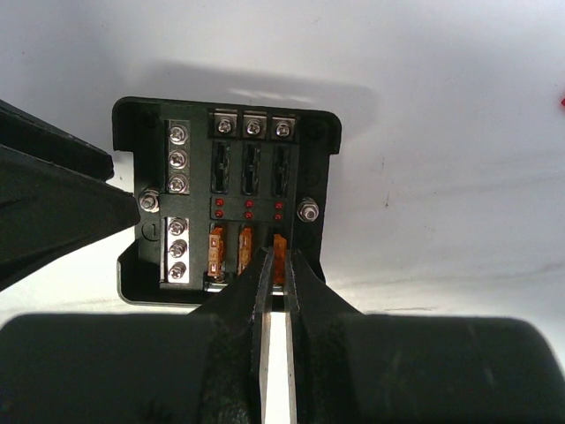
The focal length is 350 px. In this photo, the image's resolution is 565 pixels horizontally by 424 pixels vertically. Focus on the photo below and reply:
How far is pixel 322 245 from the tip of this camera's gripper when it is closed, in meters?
0.04

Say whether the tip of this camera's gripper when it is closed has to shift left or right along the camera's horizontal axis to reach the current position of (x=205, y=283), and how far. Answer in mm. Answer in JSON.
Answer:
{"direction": "left", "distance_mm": 30}

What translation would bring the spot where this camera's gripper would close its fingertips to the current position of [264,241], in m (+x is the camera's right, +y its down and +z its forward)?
(-0.003, -0.006, 0.003)

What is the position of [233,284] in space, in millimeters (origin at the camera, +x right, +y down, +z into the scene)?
(-15, 20, 99)

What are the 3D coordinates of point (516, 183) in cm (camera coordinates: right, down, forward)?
(11.9, -1.6, 17.6)

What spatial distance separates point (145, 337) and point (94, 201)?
9.9 centimetres

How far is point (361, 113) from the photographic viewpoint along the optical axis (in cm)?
16.5

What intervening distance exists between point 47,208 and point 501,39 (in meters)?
0.20

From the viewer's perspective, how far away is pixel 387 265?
184 millimetres

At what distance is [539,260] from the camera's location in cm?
18.7

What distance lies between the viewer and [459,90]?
6.48 inches

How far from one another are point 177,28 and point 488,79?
147 millimetres

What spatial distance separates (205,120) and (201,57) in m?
0.04

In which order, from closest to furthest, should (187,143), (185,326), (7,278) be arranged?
(185,326), (7,278), (187,143)

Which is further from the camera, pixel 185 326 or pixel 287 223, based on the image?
pixel 287 223

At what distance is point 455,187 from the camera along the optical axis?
17.6 centimetres

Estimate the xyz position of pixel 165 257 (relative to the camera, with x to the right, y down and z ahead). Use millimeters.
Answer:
(-53, 19, 152)

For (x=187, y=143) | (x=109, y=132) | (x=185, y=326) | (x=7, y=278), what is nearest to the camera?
(x=185, y=326)

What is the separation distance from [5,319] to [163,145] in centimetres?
11.5

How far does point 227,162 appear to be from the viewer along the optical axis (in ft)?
0.47

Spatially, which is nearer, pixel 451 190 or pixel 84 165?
pixel 84 165

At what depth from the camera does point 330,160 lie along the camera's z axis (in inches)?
6.68

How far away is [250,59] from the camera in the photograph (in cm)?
15.8

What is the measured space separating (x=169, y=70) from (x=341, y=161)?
91 millimetres

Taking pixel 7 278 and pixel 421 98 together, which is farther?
pixel 421 98

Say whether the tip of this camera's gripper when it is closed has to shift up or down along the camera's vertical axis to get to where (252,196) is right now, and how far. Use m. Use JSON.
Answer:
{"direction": "up", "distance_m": 0.025}

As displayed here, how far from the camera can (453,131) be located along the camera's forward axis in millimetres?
169
